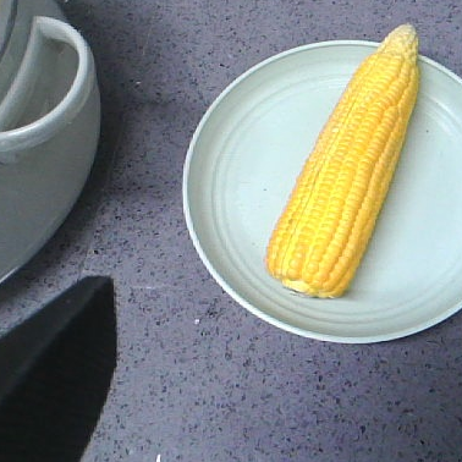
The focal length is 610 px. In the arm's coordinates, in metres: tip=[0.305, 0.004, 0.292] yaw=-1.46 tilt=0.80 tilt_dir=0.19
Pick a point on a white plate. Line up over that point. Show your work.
White plate: at (447, 221)
Going straight down, the gripper lands at: (327, 404)
Offset right in the picture ~ 0.074 m
Offset up in the picture ~ 0.101 m
Picture right, in the arm's axes = (cos(yaw), sin(yaw)) = (cos(-1.46), sin(-1.46)) = (0.111, -0.994)
Picture up, in the arm's axes = (-sin(yaw), cos(yaw)) = (0.994, 0.111)
Move = offset right * picture right + offset up * picture up = 0.074 * (0.111, -0.994) + 0.101 * (0.994, 0.111) = (0.109, -0.062) m
Target = tip + move = (0.305, 0.004) + (0.109, -0.062) = (0.414, -0.058) m
Length of the move = sqrt(0.109**2 + (-0.062)**2) = 0.125 m
Lined up to begin with (within 0.02 m)? 0.125 >= 0.02, so no
